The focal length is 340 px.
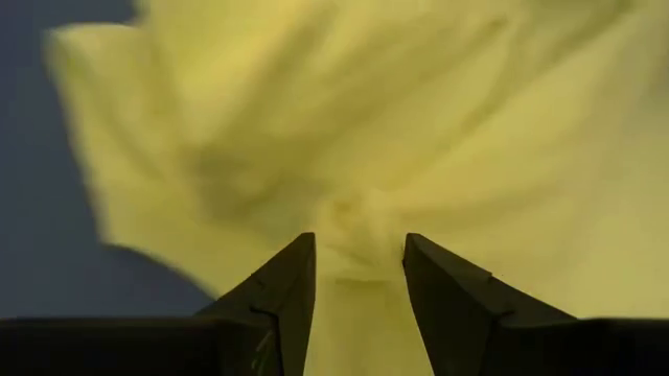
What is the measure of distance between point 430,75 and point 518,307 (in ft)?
0.411

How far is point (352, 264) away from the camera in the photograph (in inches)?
5.65

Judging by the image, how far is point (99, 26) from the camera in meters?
0.145

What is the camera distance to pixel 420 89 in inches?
6.26

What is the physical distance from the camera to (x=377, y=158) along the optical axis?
0.153 meters

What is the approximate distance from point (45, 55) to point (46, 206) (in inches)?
2.57

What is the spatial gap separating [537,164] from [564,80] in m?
0.049

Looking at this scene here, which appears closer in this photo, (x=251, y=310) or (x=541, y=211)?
(x=251, y=310)

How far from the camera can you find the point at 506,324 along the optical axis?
56 millimetres

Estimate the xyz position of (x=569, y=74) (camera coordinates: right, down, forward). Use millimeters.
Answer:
(118, -59, 170)

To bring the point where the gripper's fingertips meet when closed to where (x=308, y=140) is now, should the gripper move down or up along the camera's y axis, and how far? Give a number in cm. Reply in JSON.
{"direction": "up", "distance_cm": 4.1}

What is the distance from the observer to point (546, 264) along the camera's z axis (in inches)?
6.09

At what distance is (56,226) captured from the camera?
0.132 m

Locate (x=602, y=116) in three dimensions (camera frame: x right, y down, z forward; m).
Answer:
(0.133, -0.038, 0.168)

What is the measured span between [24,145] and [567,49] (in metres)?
0.254

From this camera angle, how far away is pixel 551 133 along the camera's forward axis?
0.162 meters

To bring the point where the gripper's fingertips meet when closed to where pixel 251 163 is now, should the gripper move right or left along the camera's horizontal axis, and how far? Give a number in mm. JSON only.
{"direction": "left", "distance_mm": 46}

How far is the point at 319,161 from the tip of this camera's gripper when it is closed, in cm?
5.4

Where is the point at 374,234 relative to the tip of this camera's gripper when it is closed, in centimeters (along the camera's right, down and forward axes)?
(0.6, -0.1, 3.5)

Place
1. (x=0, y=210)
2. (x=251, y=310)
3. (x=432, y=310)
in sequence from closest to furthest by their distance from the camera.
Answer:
(x=251, y=310), (x=432, y=310), (x=0, y=210)

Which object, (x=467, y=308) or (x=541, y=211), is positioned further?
(x=541, y=211)

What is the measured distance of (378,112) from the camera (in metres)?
0.155

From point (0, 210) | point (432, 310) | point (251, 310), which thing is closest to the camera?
point (251, 310)

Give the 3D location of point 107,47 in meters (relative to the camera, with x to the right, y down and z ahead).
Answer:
(-0.098, -0.061, 0.142)

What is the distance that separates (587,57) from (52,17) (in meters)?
0.255

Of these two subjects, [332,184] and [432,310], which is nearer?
[432,310]

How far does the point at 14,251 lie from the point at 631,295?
0.263 meters
